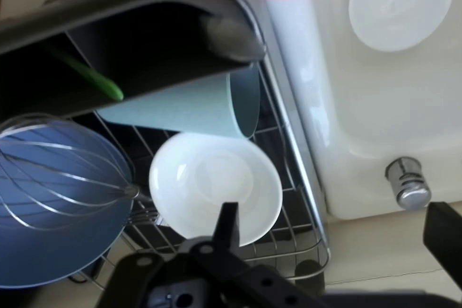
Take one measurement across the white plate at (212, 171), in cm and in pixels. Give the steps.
Physical size ≈ 13.8 cm
Edge pixels: (149, 180), (282, 197)
Size in pixels = √((282 - 149)² + (197 - 180)²) = 134 px
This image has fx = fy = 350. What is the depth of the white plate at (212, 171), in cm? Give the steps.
Distance = focal length × physical size / size in pixels = 350 × 13.8 / 134 = 36.0 cm
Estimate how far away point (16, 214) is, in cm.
38.6
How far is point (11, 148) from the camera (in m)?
0.363
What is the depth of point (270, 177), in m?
0.358
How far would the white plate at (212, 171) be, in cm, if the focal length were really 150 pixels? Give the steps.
Distance = focal length × physical size / size in pixels = 150 × 13.8 / 134 = 15.4 cm
